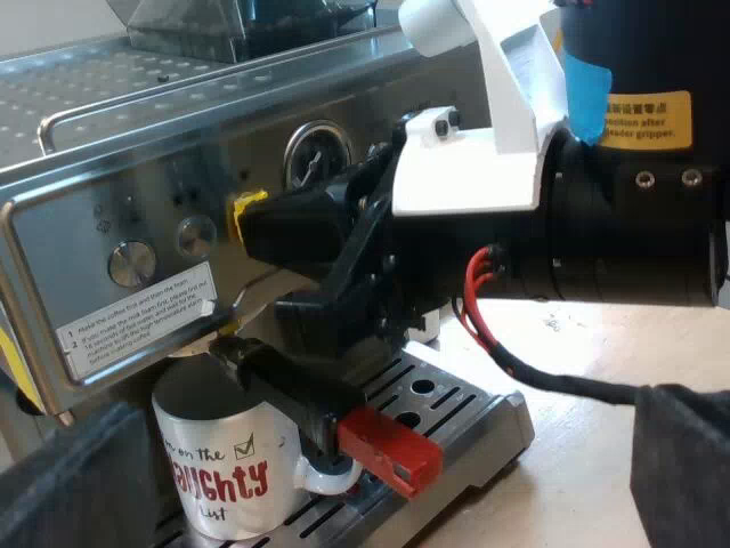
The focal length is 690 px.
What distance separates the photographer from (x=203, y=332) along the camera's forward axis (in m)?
0.323

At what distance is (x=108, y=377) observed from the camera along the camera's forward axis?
29.5cm

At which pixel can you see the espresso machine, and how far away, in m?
(102, 194), 0.268 m

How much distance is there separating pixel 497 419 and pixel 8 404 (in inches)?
12.65

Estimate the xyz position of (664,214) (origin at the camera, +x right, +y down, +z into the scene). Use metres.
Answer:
(0.089, -0.024, 0.213)

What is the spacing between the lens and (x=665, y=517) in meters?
0.107

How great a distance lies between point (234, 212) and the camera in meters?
0.312

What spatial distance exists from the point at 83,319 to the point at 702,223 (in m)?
0.227

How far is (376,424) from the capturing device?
302 millimetres

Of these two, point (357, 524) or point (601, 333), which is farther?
point (601, 333)

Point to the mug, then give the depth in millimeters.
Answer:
(222, 462), 400 millimeters

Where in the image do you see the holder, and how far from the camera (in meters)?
(291, 383), 0.327 meters

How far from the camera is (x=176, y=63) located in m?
0.386

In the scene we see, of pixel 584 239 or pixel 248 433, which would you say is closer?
pixel 584 239

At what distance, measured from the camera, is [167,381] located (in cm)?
42.1

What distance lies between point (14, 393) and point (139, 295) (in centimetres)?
14.6

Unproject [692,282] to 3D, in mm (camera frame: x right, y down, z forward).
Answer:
(101, -3, 222)

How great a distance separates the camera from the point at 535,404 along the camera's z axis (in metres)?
0.603

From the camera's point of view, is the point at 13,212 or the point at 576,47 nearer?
the point at 576,47

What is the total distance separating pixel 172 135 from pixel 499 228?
0.139 metres
